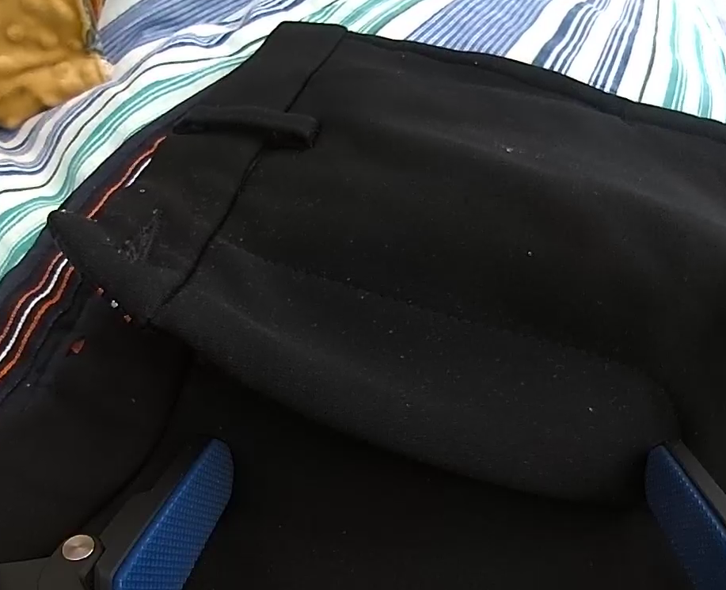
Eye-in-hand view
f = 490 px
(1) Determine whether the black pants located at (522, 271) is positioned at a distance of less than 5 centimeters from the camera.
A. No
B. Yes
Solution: A.
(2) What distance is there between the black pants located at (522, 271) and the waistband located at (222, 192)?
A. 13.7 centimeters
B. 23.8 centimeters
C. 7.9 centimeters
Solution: C.
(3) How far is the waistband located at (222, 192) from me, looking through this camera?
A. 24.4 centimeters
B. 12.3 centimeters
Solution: B.
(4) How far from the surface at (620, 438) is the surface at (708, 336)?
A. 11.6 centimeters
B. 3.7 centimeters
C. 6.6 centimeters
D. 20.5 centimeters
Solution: B.
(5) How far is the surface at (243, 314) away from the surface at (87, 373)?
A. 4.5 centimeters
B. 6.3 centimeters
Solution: A.
